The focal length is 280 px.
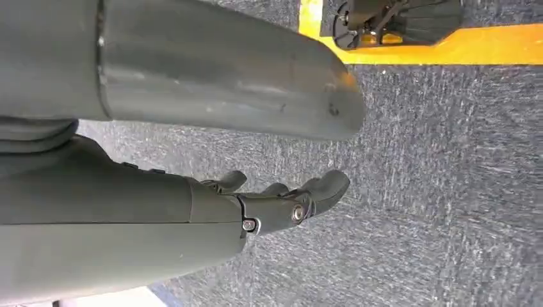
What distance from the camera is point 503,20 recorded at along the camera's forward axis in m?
0.487

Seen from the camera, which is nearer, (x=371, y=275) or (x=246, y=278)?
(x=371, y=275)

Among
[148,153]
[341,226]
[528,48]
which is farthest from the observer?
[148,153]

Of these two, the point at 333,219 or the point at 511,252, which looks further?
the point at 333,219

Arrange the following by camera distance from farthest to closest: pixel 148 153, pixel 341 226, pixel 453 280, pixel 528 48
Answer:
pixel 148 153 > pixel 341 226 > pixel 453 280 > pixel 528 48

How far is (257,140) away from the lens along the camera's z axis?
0.885 meters

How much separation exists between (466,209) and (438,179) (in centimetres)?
7.7

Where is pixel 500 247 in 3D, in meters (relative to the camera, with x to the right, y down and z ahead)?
(0.450, 0.181, 0.539)

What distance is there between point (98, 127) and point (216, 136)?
1033 mm

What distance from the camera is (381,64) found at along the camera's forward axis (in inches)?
24.41

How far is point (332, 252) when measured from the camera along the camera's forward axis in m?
0.785

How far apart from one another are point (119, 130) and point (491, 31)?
1.539 m

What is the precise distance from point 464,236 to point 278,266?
55.1 centimetres

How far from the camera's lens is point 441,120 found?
1.849ft

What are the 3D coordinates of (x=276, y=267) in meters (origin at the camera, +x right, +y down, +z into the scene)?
(0.015, 0.378, 0.930)

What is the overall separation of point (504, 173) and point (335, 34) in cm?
45.3

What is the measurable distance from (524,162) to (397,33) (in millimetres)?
334

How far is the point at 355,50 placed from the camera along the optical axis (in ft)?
2.138

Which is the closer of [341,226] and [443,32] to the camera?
[443,32]

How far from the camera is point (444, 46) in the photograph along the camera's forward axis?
0.542 meters

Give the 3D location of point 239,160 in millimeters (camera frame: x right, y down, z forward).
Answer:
(-109, 18, 946)

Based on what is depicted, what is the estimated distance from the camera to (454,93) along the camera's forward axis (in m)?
0.543

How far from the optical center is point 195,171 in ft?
3.605
